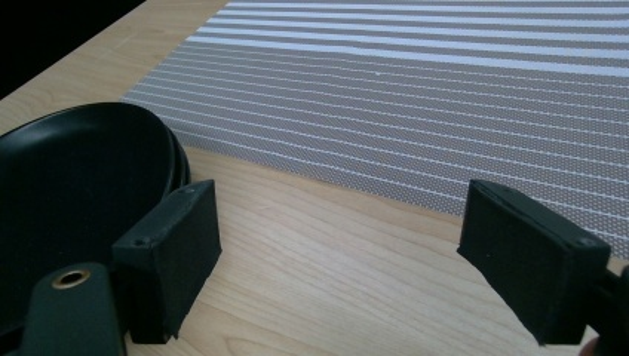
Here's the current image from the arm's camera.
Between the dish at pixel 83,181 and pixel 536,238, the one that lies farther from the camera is the dish at pixel 83,181.
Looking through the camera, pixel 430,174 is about 213 mm away.
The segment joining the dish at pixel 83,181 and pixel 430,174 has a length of 255 mm.
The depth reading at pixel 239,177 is 246 mm.
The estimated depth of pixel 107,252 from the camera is 206 mm.
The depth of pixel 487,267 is 84 mm.
